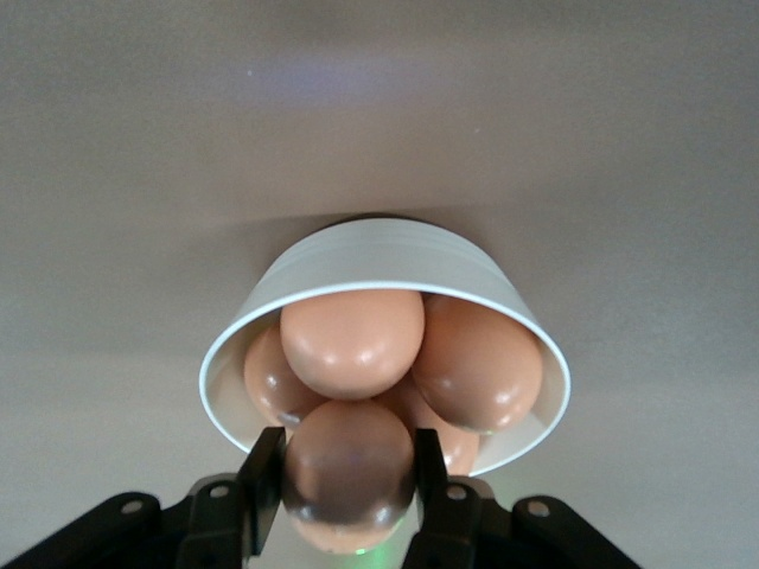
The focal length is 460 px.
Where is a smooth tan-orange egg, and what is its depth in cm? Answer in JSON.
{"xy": [346, 473], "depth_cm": 11.9}
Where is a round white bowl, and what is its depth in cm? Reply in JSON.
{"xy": [263, 298], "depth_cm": 12.3}
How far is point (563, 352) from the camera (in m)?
0.200
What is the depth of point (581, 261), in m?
0.164
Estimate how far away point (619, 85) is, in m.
0.122
